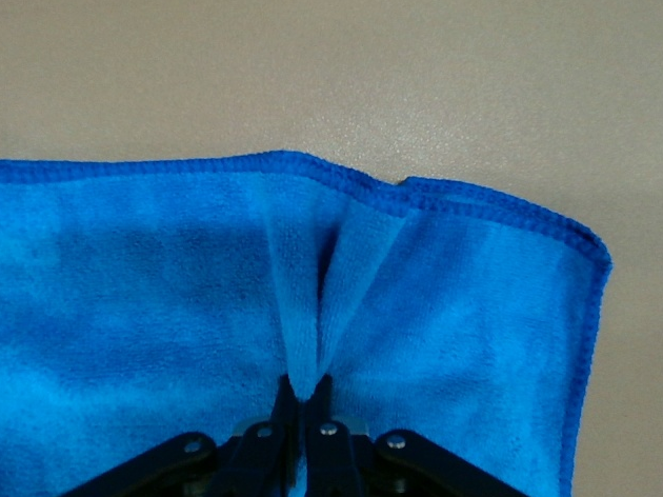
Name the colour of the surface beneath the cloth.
The surface is beige.
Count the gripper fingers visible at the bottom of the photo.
There are two gripper fingers.
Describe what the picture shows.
A black two-fingered gripper pinches a fold of a soft blue cloth with stitched edges that lies on a plain beige surface.
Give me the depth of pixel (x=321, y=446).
0.11 m
